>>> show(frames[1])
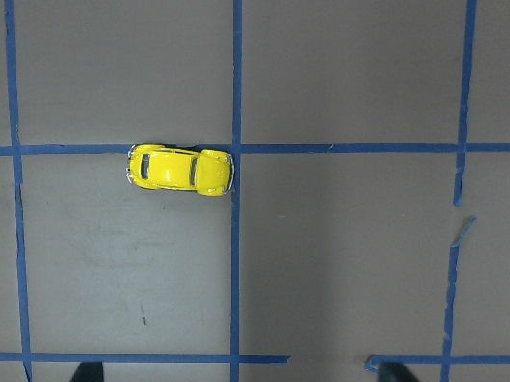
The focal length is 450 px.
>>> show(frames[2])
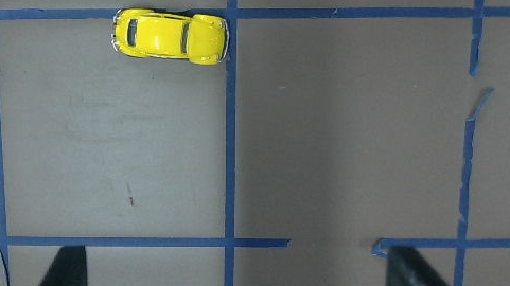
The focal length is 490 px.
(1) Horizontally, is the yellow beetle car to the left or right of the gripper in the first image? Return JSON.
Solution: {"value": "left"}
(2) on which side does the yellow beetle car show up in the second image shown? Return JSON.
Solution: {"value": "left"}
